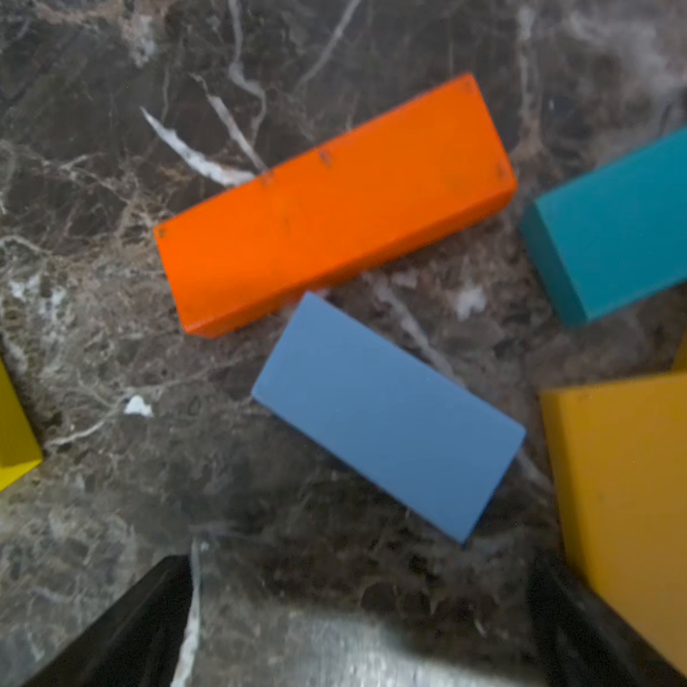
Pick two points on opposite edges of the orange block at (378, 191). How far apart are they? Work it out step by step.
Actual span ~ 8.8 cm
Edges: (172, 291), (497, 135)
Span in pixels = sqrt((497 - 172)**2 + (291 - 135)**2) = 361 px
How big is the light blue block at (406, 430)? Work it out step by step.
Actual span ~ 6.0 cm
Edges: (275, 347), (495, 487)
Span in pixels = sqrt((495 - 275)**2 + (487 - 347)**2) = 261 px
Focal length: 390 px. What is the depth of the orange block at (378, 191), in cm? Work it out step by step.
Distance = focal length * actual span / span in pixels = 390 * 8.8 / 361 = 9.5 cm
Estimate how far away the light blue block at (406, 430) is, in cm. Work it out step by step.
Distance = focal length * actual span / span in pixels = 390 * 6.0 / 261 = 9.0 cm
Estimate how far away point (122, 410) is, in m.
0.117
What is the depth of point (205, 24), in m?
0.120
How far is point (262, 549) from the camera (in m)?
0.108
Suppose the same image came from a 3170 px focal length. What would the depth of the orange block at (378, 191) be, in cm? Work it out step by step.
Distance = focal length * actual span / span in pixels = 3170 * 8.8 / 361 = 77.3 cm
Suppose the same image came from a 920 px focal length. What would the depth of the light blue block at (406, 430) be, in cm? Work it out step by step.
Distance = focal length * actual span / span in pixels = 920 * 6.0 / 261 = 21.1 cm
